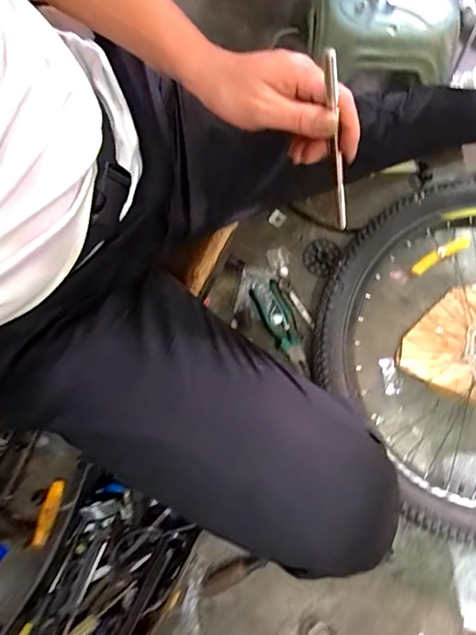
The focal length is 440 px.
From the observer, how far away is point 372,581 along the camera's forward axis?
79.0cm

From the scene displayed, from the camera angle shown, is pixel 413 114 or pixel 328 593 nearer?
pixel 413 114

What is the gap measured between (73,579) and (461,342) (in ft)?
2.519

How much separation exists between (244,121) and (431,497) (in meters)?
0.683

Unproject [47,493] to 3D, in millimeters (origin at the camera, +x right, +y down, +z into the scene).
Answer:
(-323, 309, 875)

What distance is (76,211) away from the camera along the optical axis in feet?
1.158

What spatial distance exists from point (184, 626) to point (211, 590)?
10.3 centimetres

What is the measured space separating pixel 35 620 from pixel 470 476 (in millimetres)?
734

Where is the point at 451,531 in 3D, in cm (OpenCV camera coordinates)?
(36.8, 36.0, 70.9)

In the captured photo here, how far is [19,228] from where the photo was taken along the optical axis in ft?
1.064

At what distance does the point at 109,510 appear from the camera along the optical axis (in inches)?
31.87

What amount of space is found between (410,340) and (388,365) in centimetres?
6.5

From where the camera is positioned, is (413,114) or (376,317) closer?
(413,114)

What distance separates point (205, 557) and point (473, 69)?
3.670 feet

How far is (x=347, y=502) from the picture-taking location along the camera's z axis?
32.5cm

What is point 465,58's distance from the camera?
86.4 cm

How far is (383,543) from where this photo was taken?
31.4 centimetres

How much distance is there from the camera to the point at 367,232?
76.3 cm

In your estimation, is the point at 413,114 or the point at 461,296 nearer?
the point at 413,114

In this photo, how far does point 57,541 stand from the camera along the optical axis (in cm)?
84.0

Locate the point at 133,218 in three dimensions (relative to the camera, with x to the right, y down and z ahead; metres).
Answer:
(-0.089, -0.094, 0.420)
